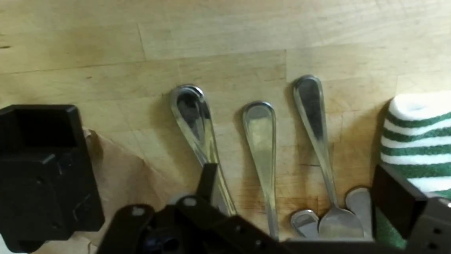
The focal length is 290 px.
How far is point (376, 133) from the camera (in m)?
0.211
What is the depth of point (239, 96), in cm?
19.9
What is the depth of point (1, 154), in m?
0.175
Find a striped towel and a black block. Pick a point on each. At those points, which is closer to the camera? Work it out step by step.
Striped towel: pixel (439, 143), depth ≈ 19.4 cm
Black block: pixel (43, 171), depth ≈ 16.9 cm
Comparison: 16.9 < 19.4
Answer: black block
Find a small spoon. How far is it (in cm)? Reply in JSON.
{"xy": [317, 115], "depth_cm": 20.3}
